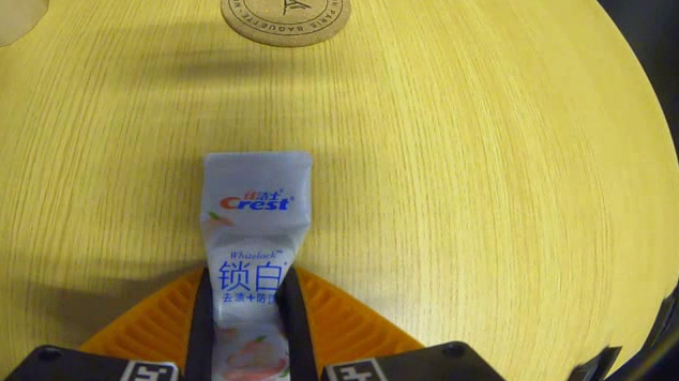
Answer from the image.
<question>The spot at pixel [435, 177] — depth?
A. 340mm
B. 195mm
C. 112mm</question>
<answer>B</answer>
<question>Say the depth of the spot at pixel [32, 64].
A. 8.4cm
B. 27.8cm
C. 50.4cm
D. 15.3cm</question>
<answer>D</answer>
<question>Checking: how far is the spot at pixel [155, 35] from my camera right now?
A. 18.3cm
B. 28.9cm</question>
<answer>A</answer>
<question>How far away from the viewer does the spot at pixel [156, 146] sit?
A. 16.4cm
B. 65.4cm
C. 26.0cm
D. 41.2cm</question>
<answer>A</answer>
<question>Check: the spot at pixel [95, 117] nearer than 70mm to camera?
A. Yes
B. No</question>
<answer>B</answer>
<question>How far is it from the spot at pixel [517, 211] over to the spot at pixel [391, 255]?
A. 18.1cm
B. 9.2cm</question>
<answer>B</answer>
